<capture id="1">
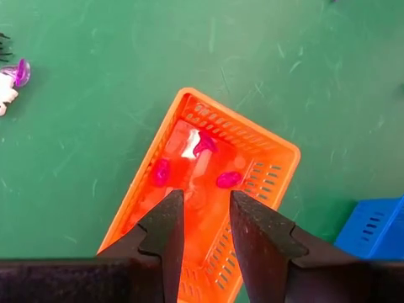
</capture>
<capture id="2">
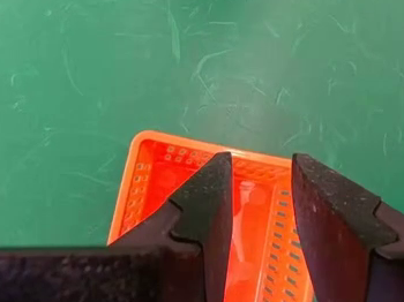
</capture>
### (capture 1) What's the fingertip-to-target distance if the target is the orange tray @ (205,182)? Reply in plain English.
That's about 0.157 metres.

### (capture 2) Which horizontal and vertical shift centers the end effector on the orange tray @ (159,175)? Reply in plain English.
0.057 metres to the left and 0.074 metres down, roughly.

